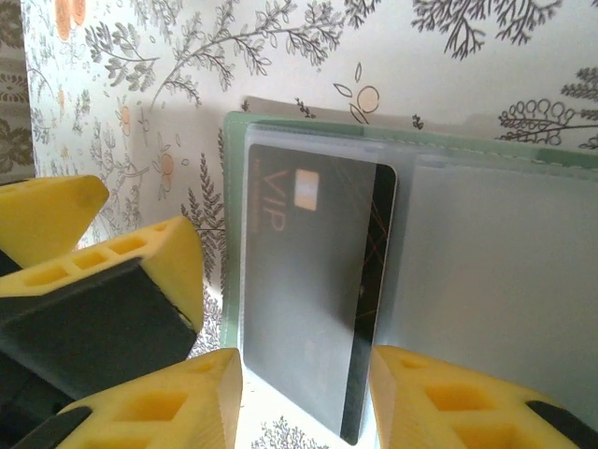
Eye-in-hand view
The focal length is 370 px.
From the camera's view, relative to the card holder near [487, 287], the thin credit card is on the left.
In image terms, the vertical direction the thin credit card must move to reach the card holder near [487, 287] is down.
